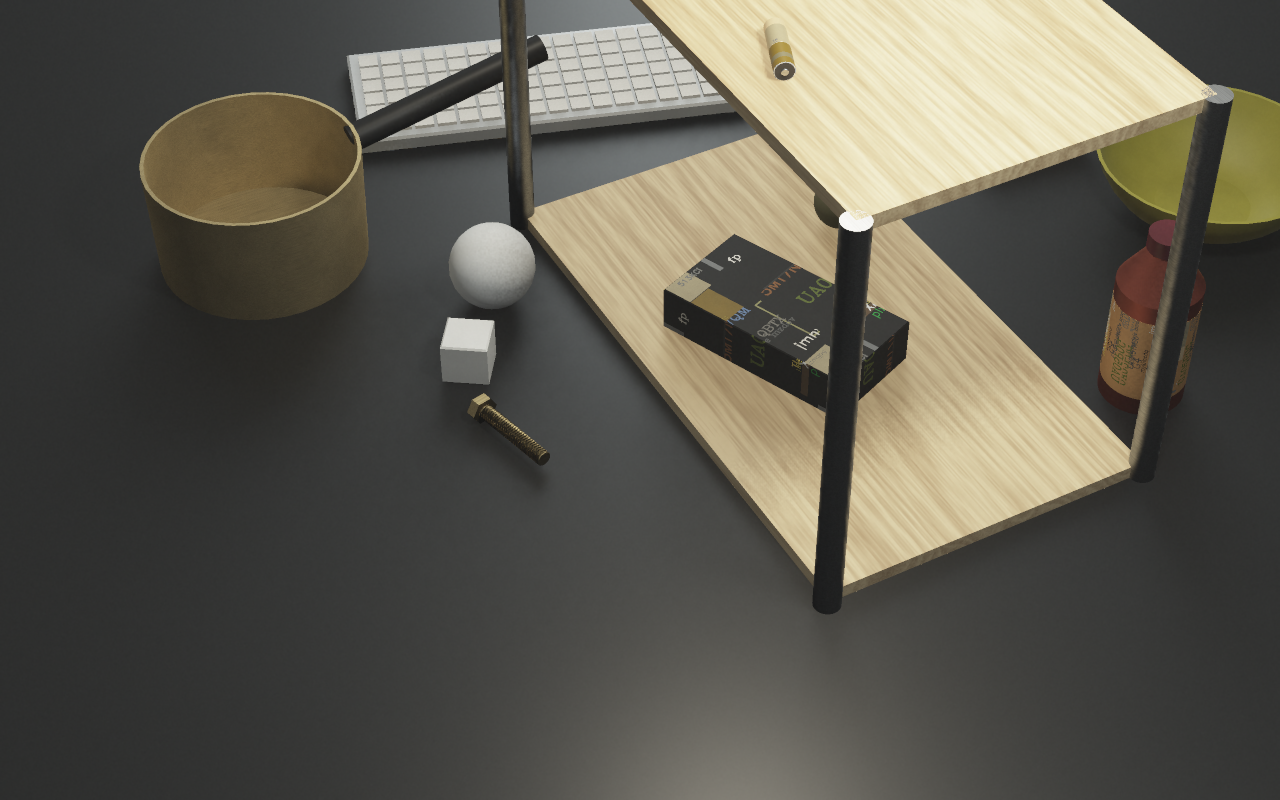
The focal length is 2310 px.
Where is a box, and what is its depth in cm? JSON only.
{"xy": [775, 320], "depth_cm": 170.3}
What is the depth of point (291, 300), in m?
1.774
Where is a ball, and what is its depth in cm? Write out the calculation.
Position in the image: (492, 265)
Edges: (492, 222), (492, 308)
Apparent size = 308 - 222 = 86 px
Real size: about 6.5 cm
Depth = focal length * real size / apparent size = 2310 * 6.5 / 86 = 174.6 cm
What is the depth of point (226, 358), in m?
1.747
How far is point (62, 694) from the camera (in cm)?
150.7
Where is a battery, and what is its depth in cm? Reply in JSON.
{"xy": [779, 49], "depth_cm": 144.0}
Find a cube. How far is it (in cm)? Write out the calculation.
Position in the image: (468, 351)
Edges: (465, 382), (470, 319)
Apparent size = sqrt((470 - 465)^2 + (382 - 319)^2) = 63 px
Real size: about 4.7 cm
Depth = focal length * real size / apparent size = 2310 * 4.7 / 63 = 172.3 cm
